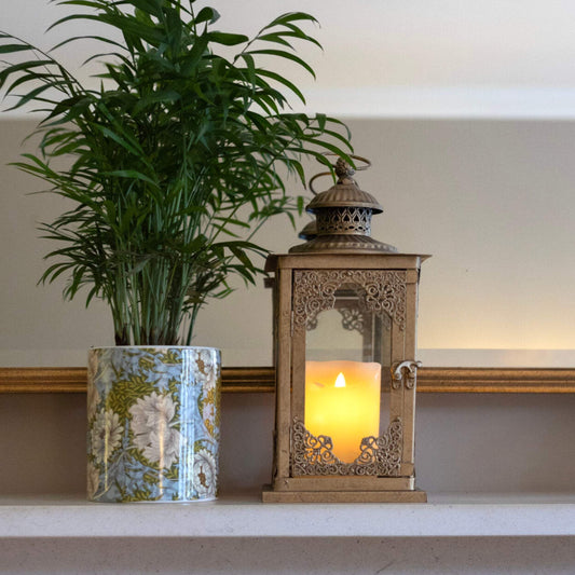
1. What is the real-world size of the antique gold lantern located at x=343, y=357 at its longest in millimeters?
312
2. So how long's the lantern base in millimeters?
149
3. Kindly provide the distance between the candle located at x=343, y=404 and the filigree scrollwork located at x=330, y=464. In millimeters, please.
59
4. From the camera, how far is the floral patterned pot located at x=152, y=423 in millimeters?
1121
